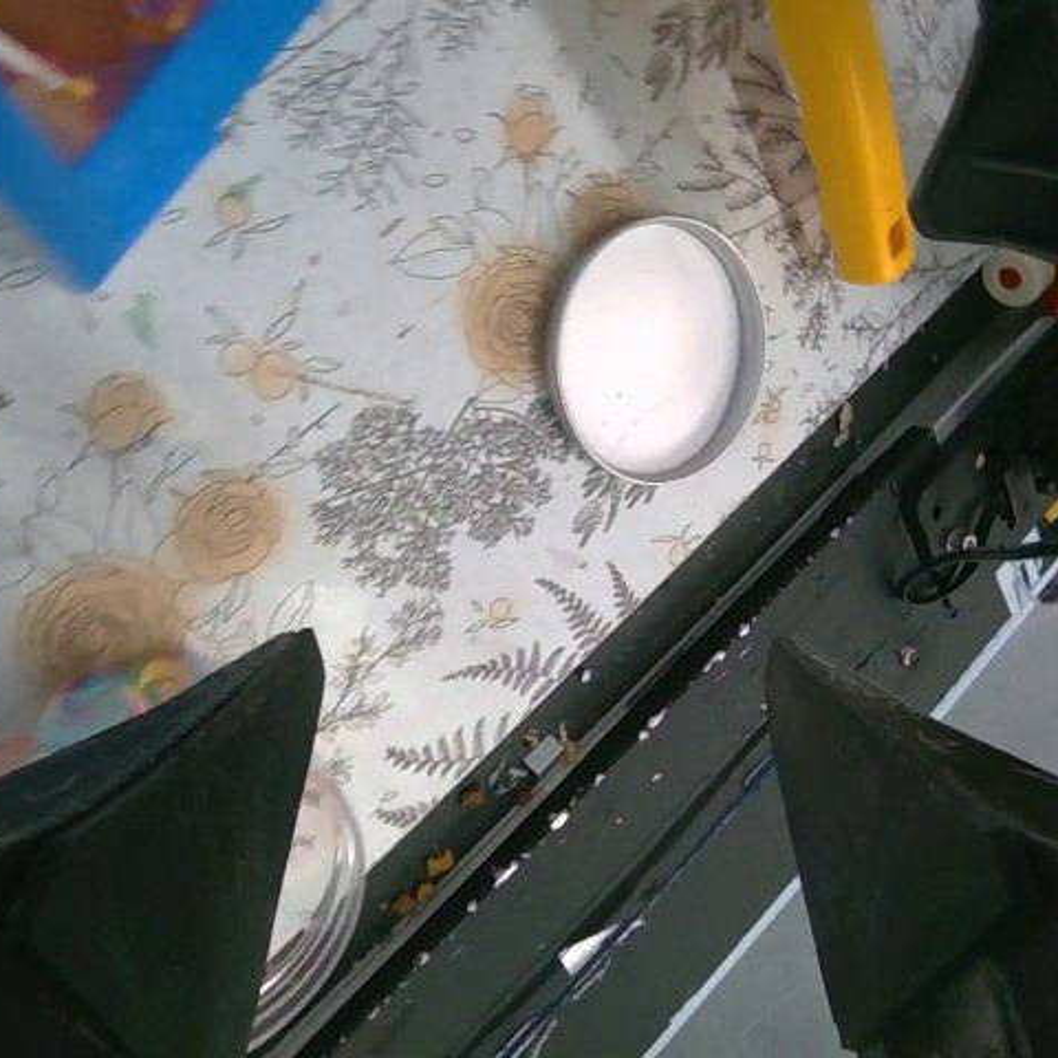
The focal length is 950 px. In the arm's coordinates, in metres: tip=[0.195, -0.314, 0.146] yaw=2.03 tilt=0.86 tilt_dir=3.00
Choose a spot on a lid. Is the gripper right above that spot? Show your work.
Lid: at (655, 347)
Where the gripper would land: (276, 524)
Offset right in the picture ≈ 0.127 m
Offset up in the picture ≈ 0.047 m
Picture right, in the arm's axes = (cos(yaw), sin(yaw)) = (cos(2.03), sin(2.03)) = (-0.443, 0.896)
Picture up, in the arm's axes = (-sin(yaw), cos(yaw)) = (-0.896, -0.443)
Move = offset right × picture right + offset up × picture up = 0.127 × (-0.443, 0.896) + 0.047 × (-0.896, -0.443) = (-0.098, 0.093) m
Goal = tip + move = (0.195, -0.314) + (-0.098, 0.093) = (0.097, -0.221) m
Distance to move = √((-0.098)² + 0.093²) = 0.135 m
Lined up (within 0.02 m)? 0.135 ≥ 0.02, so no
